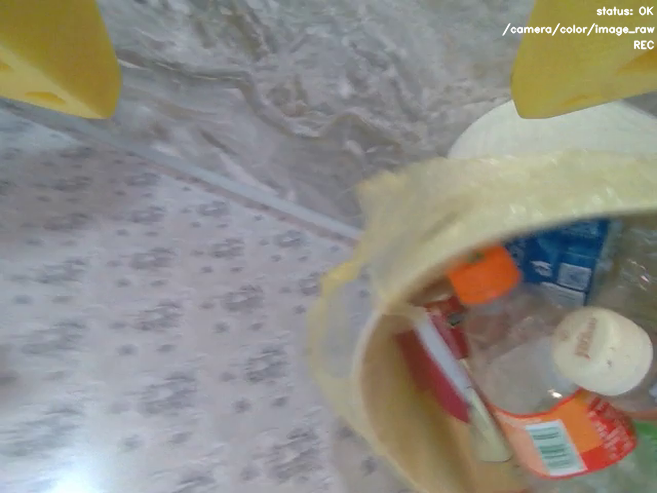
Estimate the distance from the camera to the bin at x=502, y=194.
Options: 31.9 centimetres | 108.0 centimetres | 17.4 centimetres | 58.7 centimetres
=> 17.4 centimetres
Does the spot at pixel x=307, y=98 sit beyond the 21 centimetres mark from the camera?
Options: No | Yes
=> Yes
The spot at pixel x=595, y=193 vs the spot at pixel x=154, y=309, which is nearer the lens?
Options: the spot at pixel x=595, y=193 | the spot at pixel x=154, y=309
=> the spot at pixel x=595, y=193
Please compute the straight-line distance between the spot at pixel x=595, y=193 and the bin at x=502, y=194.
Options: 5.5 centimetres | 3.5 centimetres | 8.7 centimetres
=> 3.5 centimetres
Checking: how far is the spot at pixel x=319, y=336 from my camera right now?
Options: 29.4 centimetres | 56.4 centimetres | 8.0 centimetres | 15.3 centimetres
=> 29.4 centimetres
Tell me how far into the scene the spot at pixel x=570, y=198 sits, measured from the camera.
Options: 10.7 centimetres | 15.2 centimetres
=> 15.2 centimetres
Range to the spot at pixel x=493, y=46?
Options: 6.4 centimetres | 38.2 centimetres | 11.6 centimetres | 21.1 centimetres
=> 38.2 centimetres
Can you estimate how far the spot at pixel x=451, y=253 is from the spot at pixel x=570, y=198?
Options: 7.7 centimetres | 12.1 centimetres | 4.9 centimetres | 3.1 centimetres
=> 4.9 centimetres
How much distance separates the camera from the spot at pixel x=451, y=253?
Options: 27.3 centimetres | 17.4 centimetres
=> 17.4 centimetres
